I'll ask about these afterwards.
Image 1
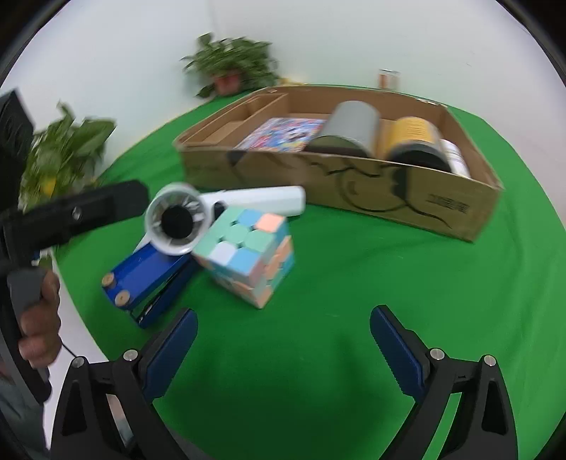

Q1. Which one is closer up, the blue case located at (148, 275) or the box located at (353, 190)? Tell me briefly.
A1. That would be the blue case.

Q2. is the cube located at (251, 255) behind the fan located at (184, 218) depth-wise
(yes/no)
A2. No

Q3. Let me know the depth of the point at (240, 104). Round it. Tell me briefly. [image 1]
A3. Roughly 16 inches from the viewpoint.

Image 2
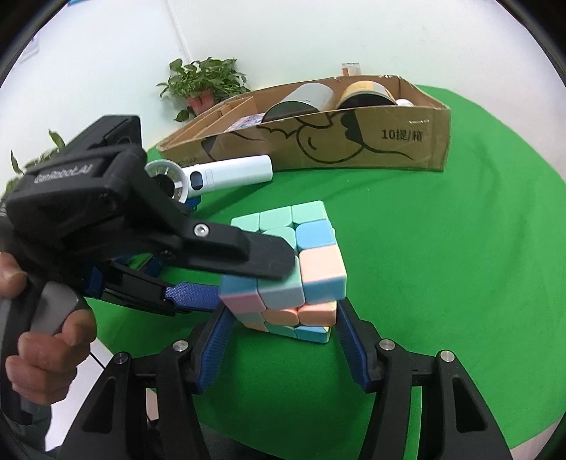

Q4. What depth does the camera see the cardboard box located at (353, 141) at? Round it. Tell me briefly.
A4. Estimated at 8 inches.

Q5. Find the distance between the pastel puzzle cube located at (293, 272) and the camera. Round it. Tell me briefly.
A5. The camera is 4 inches from the pastel puzzle cube located at (293, 272).

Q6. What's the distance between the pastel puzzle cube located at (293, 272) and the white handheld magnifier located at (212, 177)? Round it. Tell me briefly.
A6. Straight line: 7 inches.

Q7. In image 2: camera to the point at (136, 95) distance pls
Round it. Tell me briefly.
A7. About 26 inches.

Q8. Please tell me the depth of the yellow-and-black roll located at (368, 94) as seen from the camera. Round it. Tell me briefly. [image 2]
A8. 7 inches from the camera.

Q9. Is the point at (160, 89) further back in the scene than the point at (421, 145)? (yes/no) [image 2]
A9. Yes

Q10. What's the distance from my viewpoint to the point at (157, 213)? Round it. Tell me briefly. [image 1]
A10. I'd say 7 inches.

